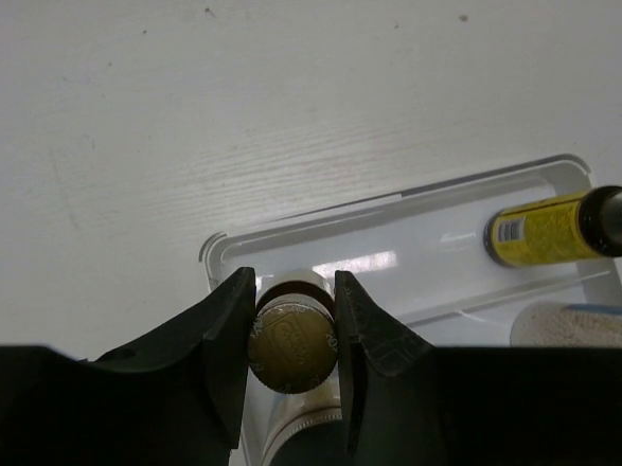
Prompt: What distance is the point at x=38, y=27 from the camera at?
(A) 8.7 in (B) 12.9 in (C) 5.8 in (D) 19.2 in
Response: B

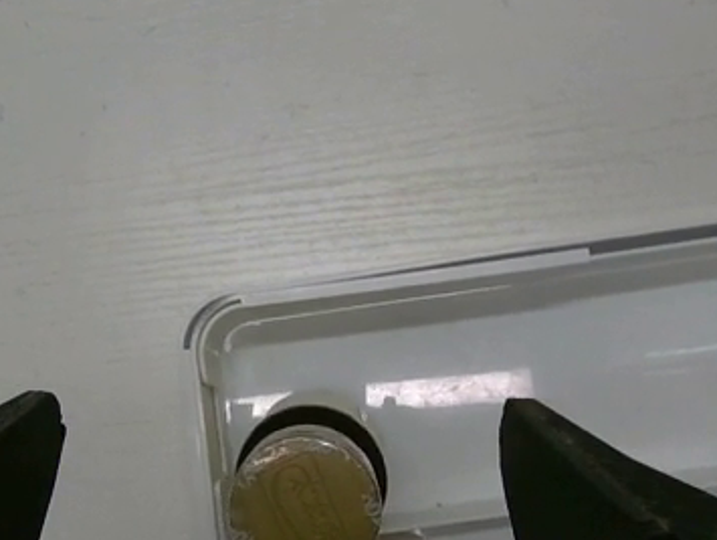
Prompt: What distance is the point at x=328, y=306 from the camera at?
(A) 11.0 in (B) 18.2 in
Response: A

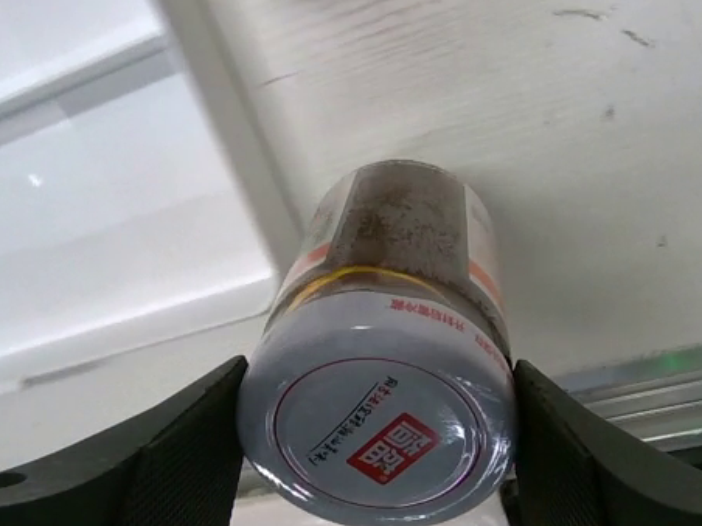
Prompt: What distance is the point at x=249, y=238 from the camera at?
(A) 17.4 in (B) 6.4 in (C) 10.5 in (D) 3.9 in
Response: C

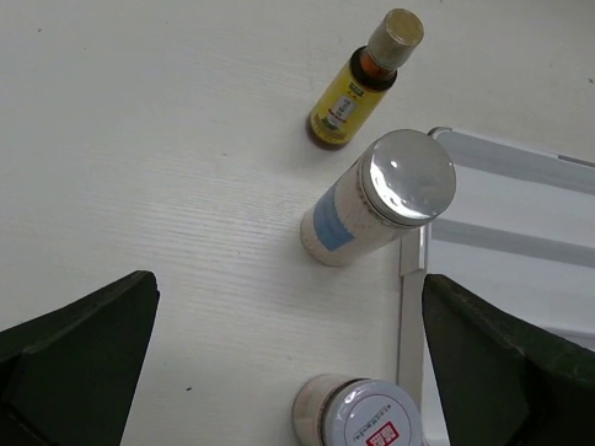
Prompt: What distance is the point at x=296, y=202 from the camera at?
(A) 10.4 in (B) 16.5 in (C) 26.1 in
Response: B

